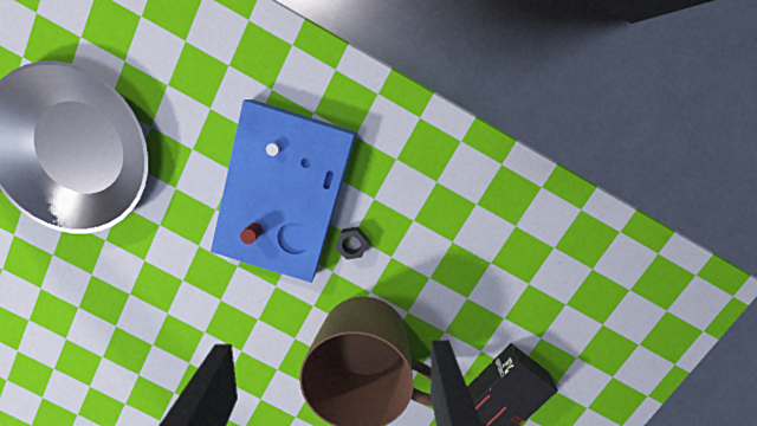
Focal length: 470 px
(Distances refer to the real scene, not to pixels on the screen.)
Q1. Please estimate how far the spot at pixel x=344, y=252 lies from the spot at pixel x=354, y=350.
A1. About 4 inches.

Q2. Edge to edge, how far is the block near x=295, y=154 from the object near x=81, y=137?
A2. About 3 inches.

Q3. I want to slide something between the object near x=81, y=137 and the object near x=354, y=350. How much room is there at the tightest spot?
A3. About 8 inches.

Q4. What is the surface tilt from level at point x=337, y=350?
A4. About 0°.

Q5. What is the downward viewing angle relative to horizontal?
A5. About 74°.

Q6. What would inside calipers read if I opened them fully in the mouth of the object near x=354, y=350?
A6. About 4 inches.

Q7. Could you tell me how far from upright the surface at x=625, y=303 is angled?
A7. About 90°.

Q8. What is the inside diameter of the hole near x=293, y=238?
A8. About 1 inch.

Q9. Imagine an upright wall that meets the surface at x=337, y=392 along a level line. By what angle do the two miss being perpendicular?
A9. About 86°.

